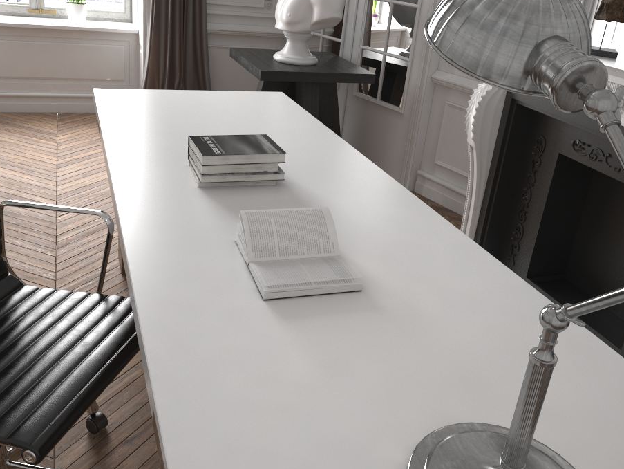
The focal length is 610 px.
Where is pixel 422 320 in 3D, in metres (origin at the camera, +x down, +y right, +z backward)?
(0.18, 0.23, -1.28)

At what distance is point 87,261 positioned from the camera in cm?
284

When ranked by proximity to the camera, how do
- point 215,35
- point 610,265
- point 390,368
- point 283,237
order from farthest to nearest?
point 215,35, point 610,265, point 283,237, point 390,368

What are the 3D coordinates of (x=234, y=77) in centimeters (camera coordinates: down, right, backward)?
(-128, -63, -492)

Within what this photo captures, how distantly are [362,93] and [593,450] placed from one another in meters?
3.55

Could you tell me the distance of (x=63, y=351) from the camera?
1394 mm

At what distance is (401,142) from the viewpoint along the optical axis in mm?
4054

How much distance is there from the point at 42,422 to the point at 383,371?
0.65 m

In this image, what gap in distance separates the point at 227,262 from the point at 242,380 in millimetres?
414

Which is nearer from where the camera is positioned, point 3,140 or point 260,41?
point 3,140

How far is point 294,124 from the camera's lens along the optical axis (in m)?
2.54

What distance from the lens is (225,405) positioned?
1.00m

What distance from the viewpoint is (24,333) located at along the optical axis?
1469 mm

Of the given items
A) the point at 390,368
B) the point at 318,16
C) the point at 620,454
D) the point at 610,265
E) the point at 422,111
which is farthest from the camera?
the point at 422,111

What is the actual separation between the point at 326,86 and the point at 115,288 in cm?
207

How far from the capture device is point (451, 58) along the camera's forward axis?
75 centimetres

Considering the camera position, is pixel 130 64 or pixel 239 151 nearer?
pixel 239 151

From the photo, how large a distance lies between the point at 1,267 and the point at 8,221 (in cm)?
163

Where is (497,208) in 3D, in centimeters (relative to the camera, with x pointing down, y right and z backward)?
(-13, 94, -309)

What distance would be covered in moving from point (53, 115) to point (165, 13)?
4.15 ft

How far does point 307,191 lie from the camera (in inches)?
73.5

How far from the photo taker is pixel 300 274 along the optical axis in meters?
1.33

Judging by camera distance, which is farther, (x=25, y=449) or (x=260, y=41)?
(x=260, y=41)
